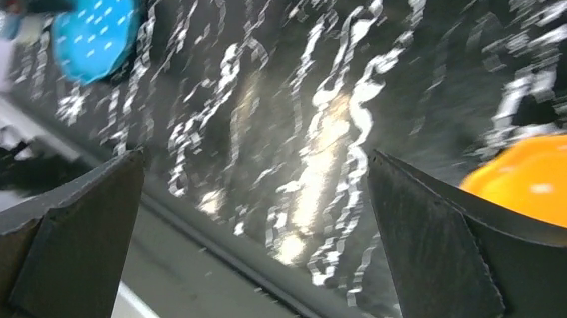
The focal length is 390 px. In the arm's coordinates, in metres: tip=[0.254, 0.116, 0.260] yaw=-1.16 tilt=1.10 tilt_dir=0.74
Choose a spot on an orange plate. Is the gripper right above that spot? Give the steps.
Orange plate: at (525, 173)
Where the gripper would land: (405, 157)
Offset right in the image ≈ 0.090 m
Offset up in the image ≈ -0.013 m
Image right, in the arm's axes = (cos(yaw), sin(yaw)) = (cos(-1.16), sin(-1.16)) = (0.399, -0.917)
Image up, in the arm's axes = (-sin(yaw), cos(yaw)) = (0.917, 0.399)
Move = offset right * image right + offset up * image up = 0.090 * (0.399, -0.917) + (-0.013) * (0.917, 0.399) = (0.024, -0.088) m
Target = tip + move = (0.254, 0.116) + (0.024, -0.088) = (0.278, 0.028) m
Length of the move = sqrt(0.024^2 + (-0.088)^2) = 0.091 m
Lined up (within 0.02 m)? 0.091 >= 0.02, so no
